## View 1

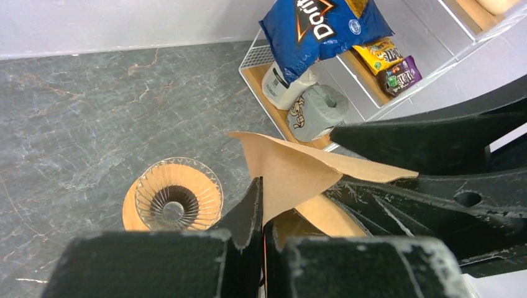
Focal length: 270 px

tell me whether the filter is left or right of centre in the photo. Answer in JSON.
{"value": "left"}
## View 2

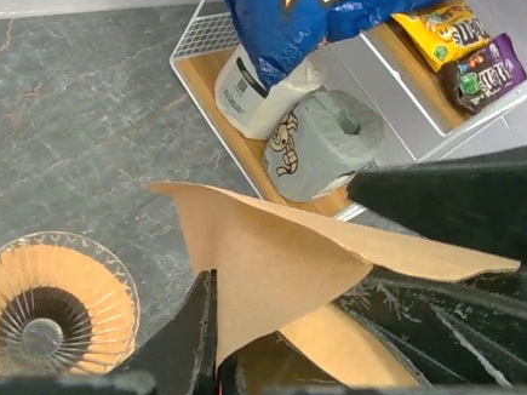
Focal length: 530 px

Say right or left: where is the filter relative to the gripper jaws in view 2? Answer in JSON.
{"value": "left"}
